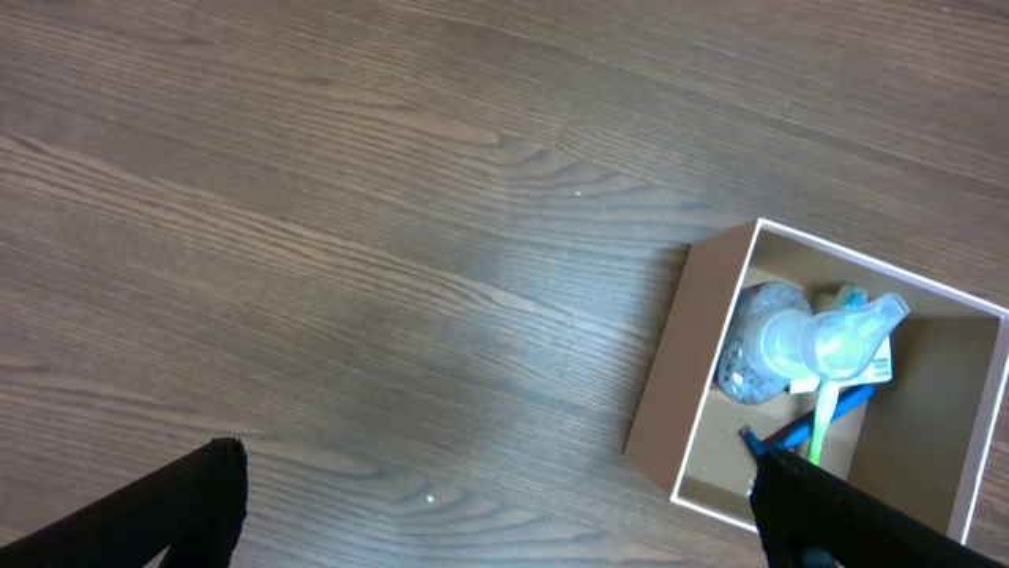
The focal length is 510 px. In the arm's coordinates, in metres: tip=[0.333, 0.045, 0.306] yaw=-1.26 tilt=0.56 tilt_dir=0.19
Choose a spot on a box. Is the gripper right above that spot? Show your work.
Box: at (905, 448)
Where the gripper would land: (473, 366)
Gap right in the picture ≈ 0.318 m
Gap up in the picture ≈ -0.057 m
Picture right, in the arm's axes = (cos(yaw), sin(yaw)) = (cos(-1.26), sin(-1.26)) = (0.306, -0.952)
Picture up, in the arm's axes = (-sin(yaw), cos(yaw)) = (0.952, 0.306)
Move = gap right * picture right + gap up * picture up = 0.318 * (0.306, -0.952) + (-0.057) * (0.952, 0.306) = (0.043, -0.320) m
Goal = tip + move = (0.333, 0.045) + (0.043, -0.320) = (0.376, -0.275) m
Length of the move = sqrt(0.043^2 + (-0.320)^2) = 0.323 m
Lined up (within 0.02 m)? 0.323 >= 0.02, so no
